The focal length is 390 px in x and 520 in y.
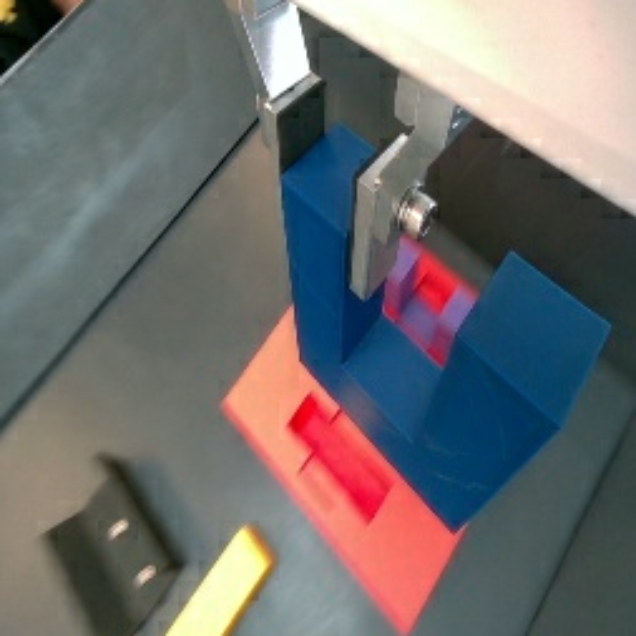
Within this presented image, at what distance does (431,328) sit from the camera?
1.345 feet

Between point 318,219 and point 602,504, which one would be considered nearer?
point 318,219

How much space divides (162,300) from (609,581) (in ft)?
1.700

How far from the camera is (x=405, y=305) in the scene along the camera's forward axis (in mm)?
416

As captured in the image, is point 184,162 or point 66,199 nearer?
point 66,199

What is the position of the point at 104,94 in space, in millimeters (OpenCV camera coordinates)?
(-271, -213, 489)

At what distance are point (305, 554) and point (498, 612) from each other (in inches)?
7.36

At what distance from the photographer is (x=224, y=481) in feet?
1.413

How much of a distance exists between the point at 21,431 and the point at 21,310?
11.3cm

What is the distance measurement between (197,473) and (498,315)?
40.0 centimetres

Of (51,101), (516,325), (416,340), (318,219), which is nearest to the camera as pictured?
(516,325)

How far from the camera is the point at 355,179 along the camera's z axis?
112mm

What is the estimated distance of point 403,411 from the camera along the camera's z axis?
0.547 ft

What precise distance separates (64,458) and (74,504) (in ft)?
0.147

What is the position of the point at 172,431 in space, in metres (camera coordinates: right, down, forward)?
(-0.171, 0.099, 0.455)

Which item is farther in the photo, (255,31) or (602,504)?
(602,504)

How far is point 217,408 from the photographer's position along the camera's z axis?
457 mm

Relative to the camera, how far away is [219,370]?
47.0cm

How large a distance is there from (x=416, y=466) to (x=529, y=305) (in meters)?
0.082

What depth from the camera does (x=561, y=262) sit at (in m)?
0.400

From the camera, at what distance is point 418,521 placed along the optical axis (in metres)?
0.347

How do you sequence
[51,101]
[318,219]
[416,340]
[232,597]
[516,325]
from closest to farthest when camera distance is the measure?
[516,325], [318,219], [232,597], [416,340], [51,101]

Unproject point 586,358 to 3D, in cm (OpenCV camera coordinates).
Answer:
(7.0, 0.8, 10.3)
